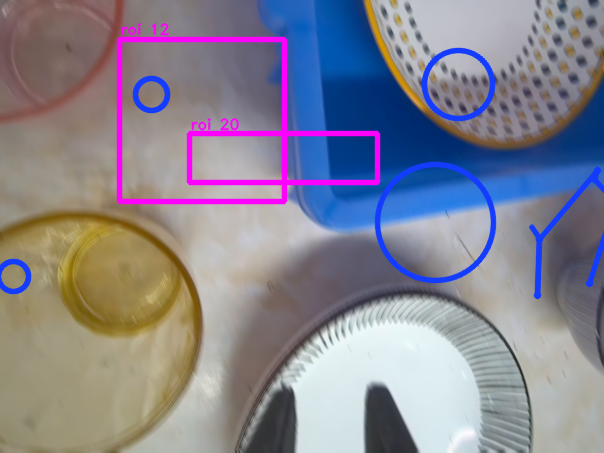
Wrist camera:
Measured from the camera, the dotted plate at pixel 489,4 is 0.245 m away.
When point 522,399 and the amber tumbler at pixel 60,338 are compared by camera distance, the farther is point 522,399.
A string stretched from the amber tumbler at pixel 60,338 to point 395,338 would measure 0.211 m.
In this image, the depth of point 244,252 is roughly 0.241 m.
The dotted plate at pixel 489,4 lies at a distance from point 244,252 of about 0.233 m.
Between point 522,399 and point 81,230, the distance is 0.305 m.
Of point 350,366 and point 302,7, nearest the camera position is point 302,7.
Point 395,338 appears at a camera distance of 0.275 m.
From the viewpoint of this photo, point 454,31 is 0.240 m away.
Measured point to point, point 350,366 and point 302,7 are 0.219 m apart.
